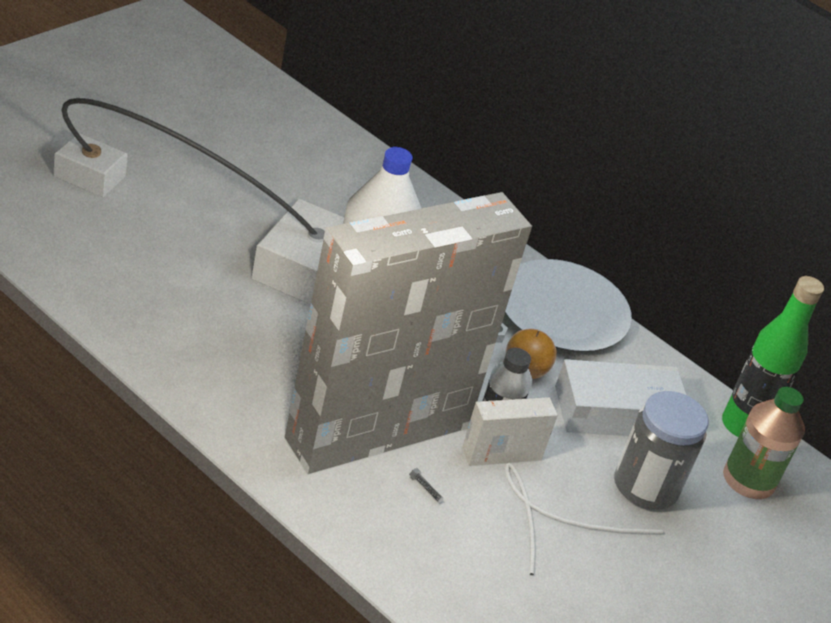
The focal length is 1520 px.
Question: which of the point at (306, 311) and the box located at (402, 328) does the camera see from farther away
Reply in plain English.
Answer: The point at (306, 311) is more distant.

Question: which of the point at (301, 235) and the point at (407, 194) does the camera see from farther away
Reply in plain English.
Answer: The point at (301, 235) is more distant.

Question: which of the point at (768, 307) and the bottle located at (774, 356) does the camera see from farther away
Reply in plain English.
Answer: The point at (768, 307) is more distant.

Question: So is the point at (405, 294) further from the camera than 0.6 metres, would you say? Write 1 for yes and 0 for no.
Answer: 1

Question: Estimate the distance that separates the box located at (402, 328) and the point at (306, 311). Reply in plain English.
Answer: Approximately 0.32 metres.

